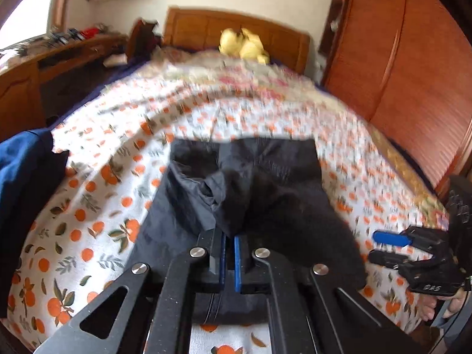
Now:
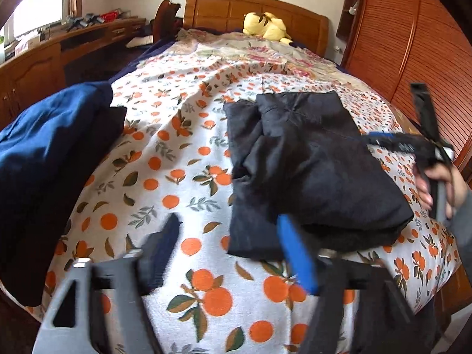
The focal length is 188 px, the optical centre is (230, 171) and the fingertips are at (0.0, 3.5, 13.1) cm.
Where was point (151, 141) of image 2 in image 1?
[79, 193]
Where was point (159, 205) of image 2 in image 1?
[78, 257]
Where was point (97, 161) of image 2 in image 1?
[40, 208]
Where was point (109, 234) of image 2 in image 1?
[43, 276]
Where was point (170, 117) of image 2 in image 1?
[102, 164]
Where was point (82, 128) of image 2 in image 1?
[24, 180]
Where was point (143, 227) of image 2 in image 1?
[65, 275]
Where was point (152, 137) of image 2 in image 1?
[81, 188]
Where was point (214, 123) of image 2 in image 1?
[144, 169]
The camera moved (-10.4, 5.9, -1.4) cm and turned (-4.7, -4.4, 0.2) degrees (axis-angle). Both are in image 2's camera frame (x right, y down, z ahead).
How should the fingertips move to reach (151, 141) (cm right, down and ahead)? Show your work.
In image 1: (79, 193)
Lens distortion: too large to triangulate
Depth ≈ 25.6 cm
Right of the camera ≈ -11.6 cm
Down from the camera ≈ -4.3 cm
Offset = (right, down, depth) − fingertips = (-11.6, -4.3, 25.6) − (0.0, 3.5, 13.1) = (-11.6, -7.8, 12.5) cm
Is that point where the fingertips would close? no
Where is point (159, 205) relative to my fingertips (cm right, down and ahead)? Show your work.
In image 1: (78, 257)
Lens distortion: too large to triangulate
Depth ≈ 20.4 cm
Right of the camera ≈ -8.3 cm
Down from the camera ≈ 4.0 cm
Offset = (right, down, depth) − fingertips = (-8.3, 4.0, 20.4) − (0.0, 3.5, 13.1) = (-8.3, 0.5, 7.3) cm
Is that point where the fingertips would close? no
